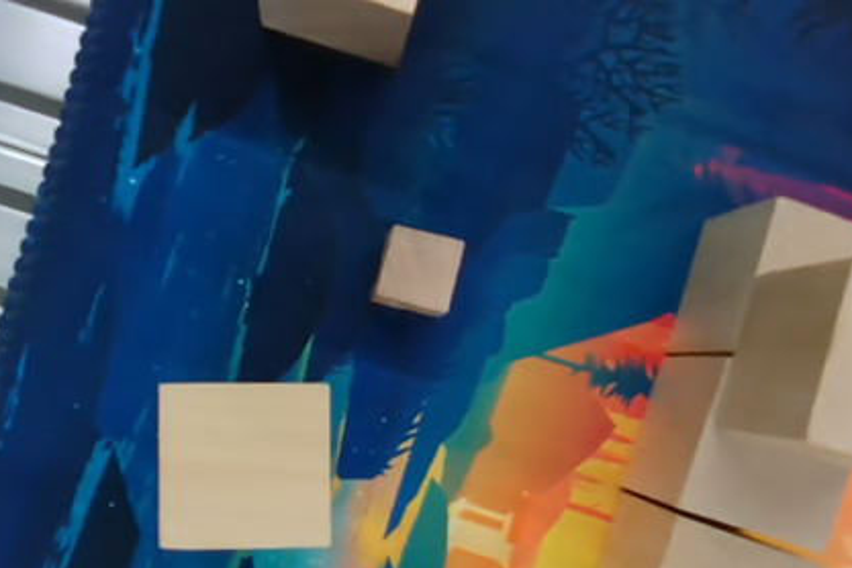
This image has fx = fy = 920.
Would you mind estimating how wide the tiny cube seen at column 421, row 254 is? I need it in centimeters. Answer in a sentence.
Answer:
The tiny cube seen at column 421, row 254 is roughly 3.0 cm across.
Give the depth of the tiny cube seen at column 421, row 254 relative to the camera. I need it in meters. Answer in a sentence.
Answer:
In this image, the depth of the tiny cube seen at column 421, row 254 is roughly 0.362 m.
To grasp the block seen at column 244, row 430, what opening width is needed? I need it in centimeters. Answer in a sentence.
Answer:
The block seen at column 244, row 430 measures 6.0 cm across.
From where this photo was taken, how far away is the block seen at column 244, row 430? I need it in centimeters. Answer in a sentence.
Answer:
Relative to the camera, the block seen at column 244, row 430 sits at a depth of 32.8 cm.
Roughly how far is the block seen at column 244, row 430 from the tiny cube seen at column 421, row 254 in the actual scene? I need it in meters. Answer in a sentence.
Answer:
In the real scene, the block seen at column 244, row 430 and the tiny cube seen at column 421, row 254 are separated by 0.100 m, point to point.
